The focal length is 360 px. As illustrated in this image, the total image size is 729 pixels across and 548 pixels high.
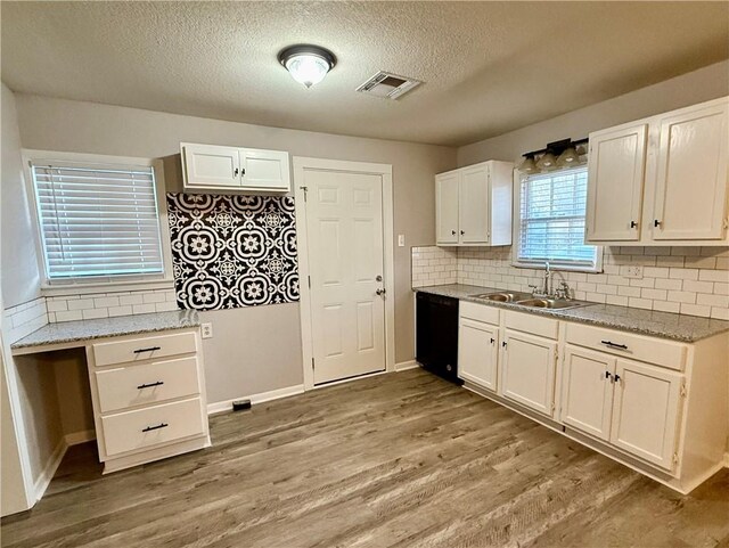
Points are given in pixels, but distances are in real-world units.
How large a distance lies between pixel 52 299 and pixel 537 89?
3.56 metres

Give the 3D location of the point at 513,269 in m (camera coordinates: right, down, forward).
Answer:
(1.43, -0.04, 3.42)

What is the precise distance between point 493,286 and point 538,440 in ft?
5.11

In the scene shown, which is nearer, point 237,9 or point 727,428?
point 237,9

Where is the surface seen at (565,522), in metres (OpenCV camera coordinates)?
(0.99, 1.23, 1.76)

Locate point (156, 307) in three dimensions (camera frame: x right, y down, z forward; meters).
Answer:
(-1.59, 0.25, 2.72)

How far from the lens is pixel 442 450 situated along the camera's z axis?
2369 mm

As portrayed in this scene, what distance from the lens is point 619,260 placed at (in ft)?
8.51

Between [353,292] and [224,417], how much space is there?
1.56m

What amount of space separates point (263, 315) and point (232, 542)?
5.58 ft

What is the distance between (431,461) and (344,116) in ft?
8.40

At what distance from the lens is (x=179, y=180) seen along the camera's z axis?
2725mm

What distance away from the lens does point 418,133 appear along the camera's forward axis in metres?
3.36

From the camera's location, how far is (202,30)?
64.6 inches

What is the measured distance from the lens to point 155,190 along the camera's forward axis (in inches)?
105

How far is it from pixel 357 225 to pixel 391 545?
99.9 inches

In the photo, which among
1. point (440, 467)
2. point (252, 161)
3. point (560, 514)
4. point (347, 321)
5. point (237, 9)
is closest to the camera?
point (237, 9)

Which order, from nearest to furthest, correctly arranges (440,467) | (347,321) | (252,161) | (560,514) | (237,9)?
(237,9), (560,514), (440,467), (252,161), (347,321)

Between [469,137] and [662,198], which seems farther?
[469,137]

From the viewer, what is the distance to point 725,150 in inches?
72.6

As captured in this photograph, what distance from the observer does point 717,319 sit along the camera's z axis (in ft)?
6.95

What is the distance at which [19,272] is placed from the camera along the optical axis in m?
2.12
